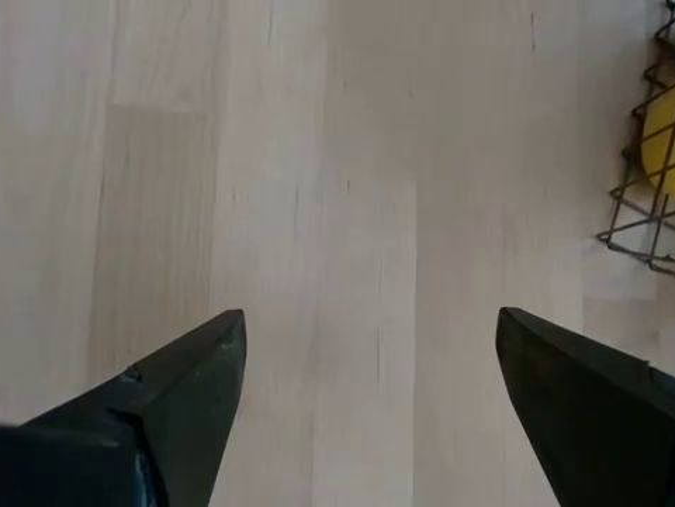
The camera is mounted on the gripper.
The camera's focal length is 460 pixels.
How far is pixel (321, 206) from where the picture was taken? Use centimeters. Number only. 20.9
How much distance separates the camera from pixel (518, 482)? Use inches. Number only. 8.6
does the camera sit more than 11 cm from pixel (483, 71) yes
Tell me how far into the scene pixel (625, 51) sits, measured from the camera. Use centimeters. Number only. 26.0
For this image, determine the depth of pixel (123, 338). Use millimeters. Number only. 183
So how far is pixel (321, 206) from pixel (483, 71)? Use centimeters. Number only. 11.4
